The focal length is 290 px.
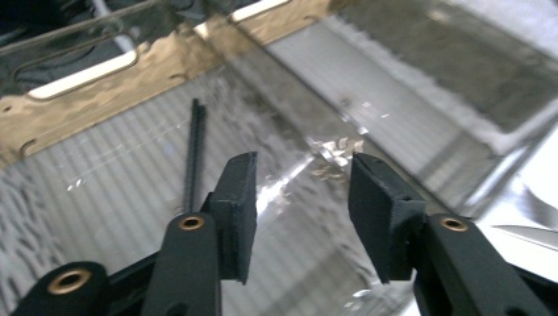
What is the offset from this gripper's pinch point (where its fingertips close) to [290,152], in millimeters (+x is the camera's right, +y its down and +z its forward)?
(-2, -12, 81)

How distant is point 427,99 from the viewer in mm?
292

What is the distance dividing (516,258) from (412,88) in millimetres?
175

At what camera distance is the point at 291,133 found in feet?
0.584

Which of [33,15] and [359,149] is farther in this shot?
[33,15]

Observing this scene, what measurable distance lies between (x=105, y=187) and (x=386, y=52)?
30.5 cm

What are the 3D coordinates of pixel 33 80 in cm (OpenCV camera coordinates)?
(-18.2, -5.7, 21.0)

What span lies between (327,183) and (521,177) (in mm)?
205

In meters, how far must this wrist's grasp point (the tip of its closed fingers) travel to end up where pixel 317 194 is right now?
0.090

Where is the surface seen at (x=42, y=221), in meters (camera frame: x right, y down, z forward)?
(-0.167, 0.045, 0.200)

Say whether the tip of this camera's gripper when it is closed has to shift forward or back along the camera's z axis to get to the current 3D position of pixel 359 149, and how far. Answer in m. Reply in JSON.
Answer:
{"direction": "forward", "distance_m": 0.063}

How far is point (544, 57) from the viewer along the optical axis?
0.747 ft

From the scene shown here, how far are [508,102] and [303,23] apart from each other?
226mm

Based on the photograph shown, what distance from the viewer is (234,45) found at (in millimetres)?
229

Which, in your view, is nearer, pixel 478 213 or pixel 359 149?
pixel 478 213

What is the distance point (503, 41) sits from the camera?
9.53 inches

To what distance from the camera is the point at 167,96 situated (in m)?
0.268

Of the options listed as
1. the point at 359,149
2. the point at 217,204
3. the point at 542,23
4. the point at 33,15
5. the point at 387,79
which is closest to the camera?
the point at 217,204

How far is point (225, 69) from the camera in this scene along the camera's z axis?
20.1 cm

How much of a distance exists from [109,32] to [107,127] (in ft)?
0.255

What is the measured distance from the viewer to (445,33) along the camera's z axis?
251 mm

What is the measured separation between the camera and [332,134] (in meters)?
0.191

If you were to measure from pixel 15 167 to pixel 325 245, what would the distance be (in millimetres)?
242

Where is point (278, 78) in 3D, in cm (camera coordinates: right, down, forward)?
(-0.1, -5.7, 20.5)

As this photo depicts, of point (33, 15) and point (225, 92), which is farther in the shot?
point (33, 15)

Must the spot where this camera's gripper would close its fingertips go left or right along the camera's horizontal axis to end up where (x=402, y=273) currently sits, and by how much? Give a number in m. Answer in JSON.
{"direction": "right", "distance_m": 0.023}

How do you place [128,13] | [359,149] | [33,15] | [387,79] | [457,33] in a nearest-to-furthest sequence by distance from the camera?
[359,149] < [128,13] < [457,33] < [387,79] < [33,15]
